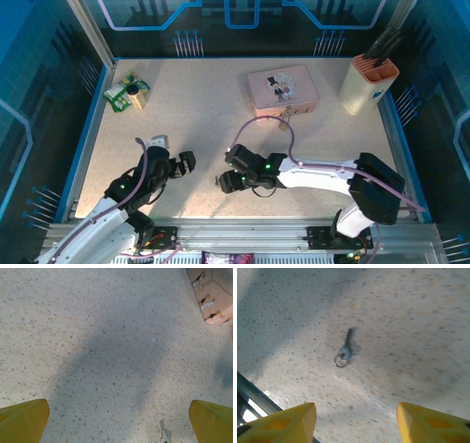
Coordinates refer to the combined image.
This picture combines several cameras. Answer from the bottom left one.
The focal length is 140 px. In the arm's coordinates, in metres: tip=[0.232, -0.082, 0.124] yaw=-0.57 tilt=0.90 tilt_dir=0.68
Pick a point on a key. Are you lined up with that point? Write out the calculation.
Key: at (163, 434)
Where the gripper would land if lowered straight down: (87, 408)
Gap right in the picture: about 0.120 m
Gap up in the picture: about -0.038 m
Picture right, in the arm's axes = (cos(yaw), sin(yaw)) = (cos(-0.57), sin(-0.57)) = (0.842, -0.540)
Picture up, in the arm's axes = (-sin(yaw), cos(yaw)) = (0.540, 0.842)
Move = gap right * picture right + gap up * picture up = 0.120 * (0.842, -0.540) + (-0.038) * (0.540, 0.842) = (0.081, -0.097) m
Target = tip + move = (0.232, -0.082) + (0.081, -0.097) = (0.313, -0.179) m
Distance to move = sqrt(0.081^2 + (-0.097)^2) = 0.126 m
Lined up (within 0.02 m)? 0.126 >= 0.02, so no
